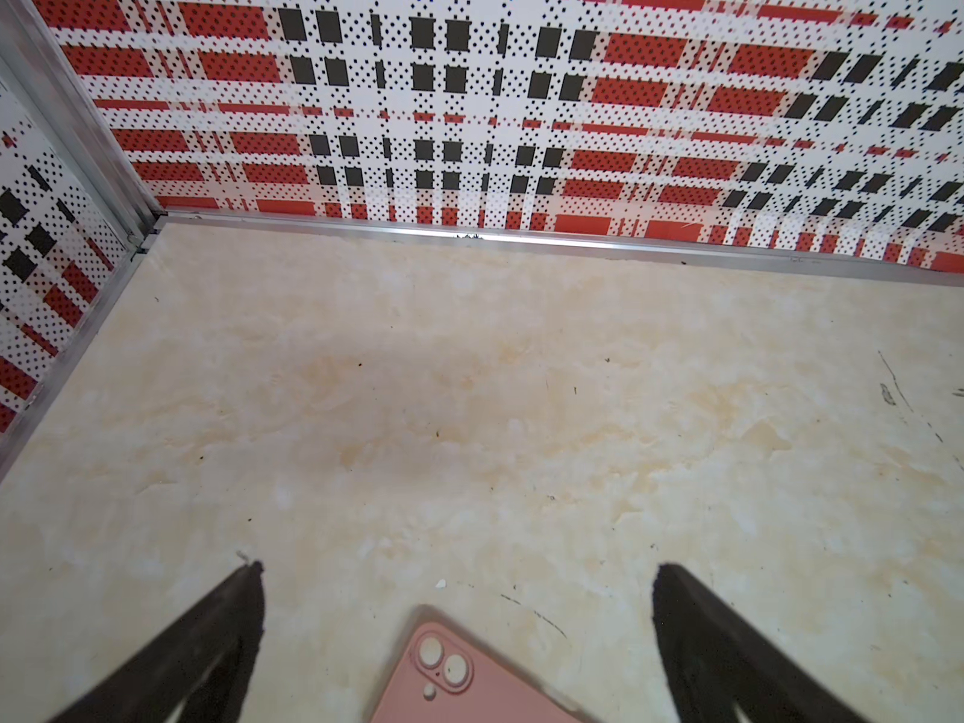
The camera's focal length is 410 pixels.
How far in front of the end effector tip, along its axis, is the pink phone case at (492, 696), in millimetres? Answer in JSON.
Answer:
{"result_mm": 72}
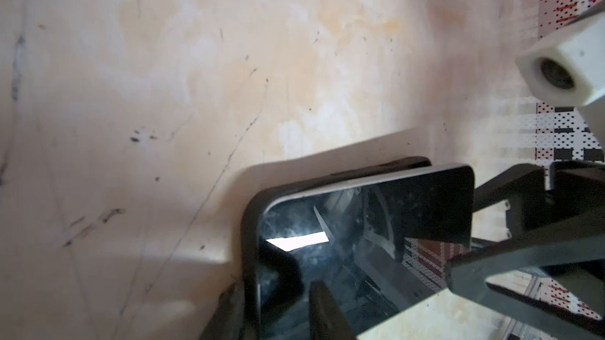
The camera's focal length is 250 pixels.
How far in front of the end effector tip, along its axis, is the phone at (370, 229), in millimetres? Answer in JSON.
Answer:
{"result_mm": 28}
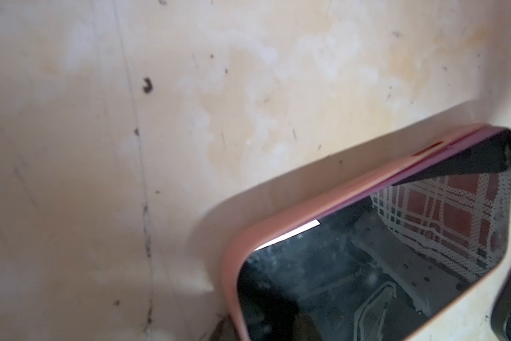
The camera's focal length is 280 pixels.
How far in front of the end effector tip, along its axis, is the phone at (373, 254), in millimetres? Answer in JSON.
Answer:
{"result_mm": 22}
